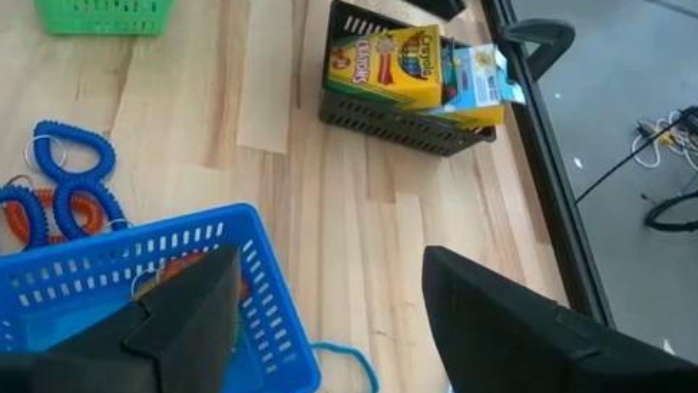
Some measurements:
To center on the black tray @ (409,124), the arm must translate right.
The forward distance from the fingertips along the tool axis to the black tray @ (409,124) is 295 mm.
